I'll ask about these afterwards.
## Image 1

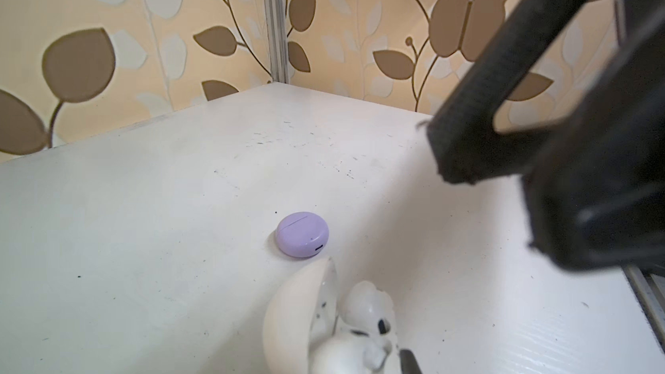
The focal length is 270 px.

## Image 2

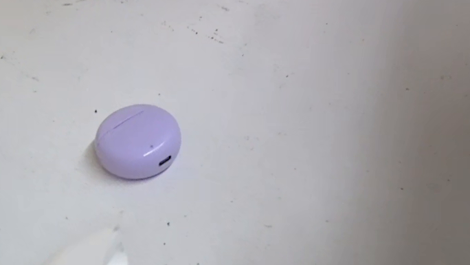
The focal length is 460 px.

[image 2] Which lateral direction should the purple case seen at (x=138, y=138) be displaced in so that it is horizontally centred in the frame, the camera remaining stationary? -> Right
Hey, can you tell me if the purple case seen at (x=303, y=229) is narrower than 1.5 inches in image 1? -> No
